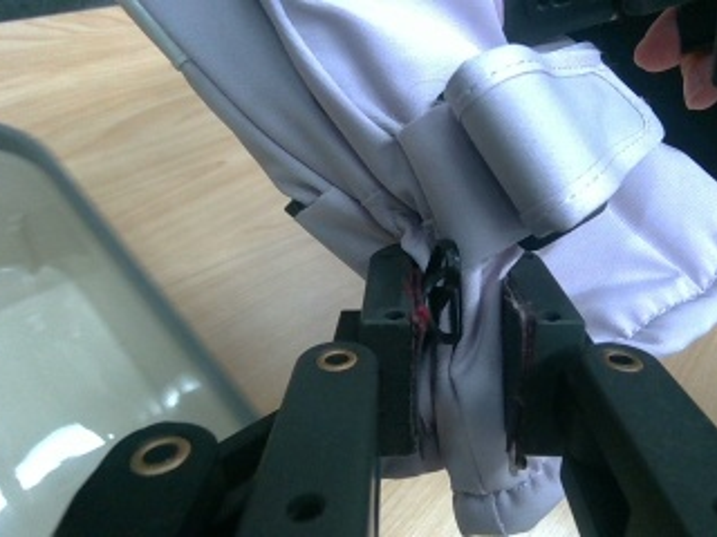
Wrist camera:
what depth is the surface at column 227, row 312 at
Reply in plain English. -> In this image, the depth of the surface at column 227, row 312 is roughly 11.0 inches.
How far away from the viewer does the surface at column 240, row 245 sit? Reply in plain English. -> Measured from the camera, the surface at column 240, row 245 is 12.1 inches away.
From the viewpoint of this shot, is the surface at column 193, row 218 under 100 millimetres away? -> no
